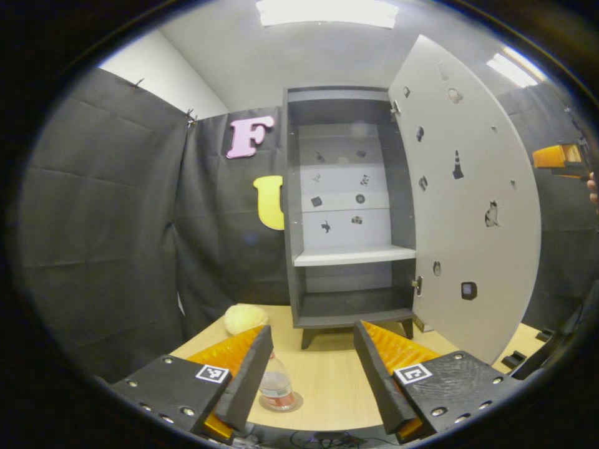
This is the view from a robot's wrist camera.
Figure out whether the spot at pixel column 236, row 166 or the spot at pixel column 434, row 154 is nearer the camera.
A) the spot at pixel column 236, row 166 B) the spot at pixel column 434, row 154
B
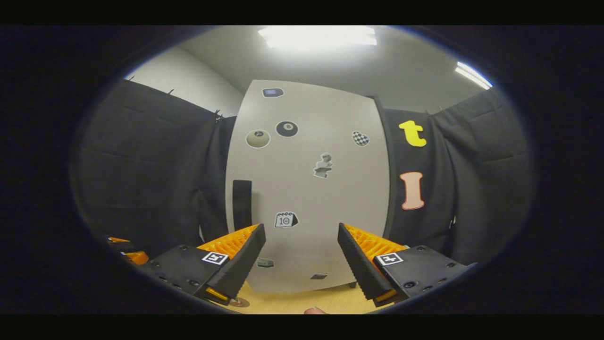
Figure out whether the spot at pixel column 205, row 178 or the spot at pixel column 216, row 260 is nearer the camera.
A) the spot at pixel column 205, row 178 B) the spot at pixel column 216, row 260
B
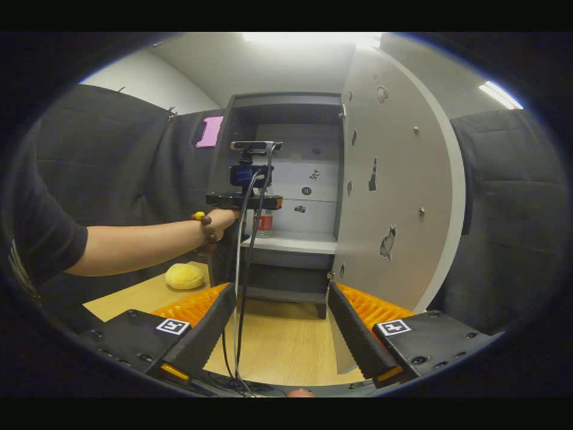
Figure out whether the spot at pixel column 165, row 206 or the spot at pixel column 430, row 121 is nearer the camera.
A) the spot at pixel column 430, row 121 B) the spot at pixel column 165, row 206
A
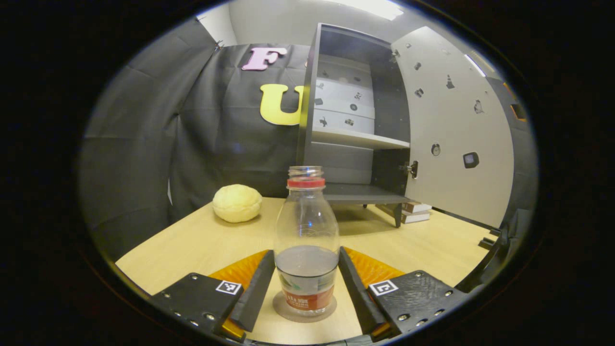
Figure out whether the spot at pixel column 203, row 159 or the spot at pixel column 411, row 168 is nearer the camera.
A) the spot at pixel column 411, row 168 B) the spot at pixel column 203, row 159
A
